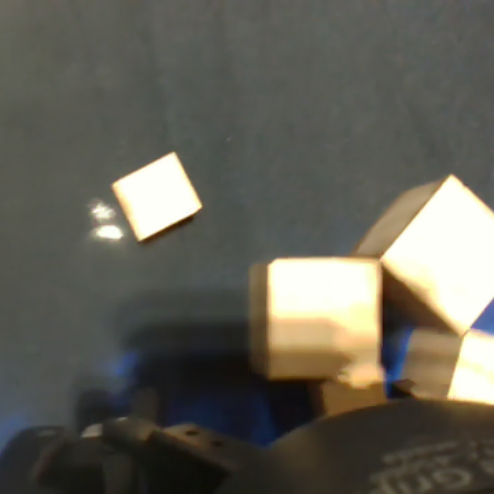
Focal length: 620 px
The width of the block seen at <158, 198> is 33 mm.
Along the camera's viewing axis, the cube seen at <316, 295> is 273 mm out.
